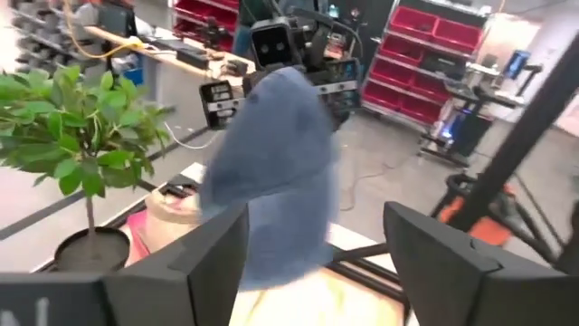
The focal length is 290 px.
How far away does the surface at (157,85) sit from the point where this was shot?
About 2.93 m.

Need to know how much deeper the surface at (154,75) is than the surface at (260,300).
About 2.20 m.

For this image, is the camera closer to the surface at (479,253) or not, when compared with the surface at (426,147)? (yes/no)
Yes.

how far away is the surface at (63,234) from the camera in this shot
About 1.64 m.

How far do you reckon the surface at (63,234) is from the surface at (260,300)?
About 1.56 m.

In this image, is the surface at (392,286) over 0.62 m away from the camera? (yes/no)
Yes.

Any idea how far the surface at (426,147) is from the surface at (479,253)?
About 4.85 m.

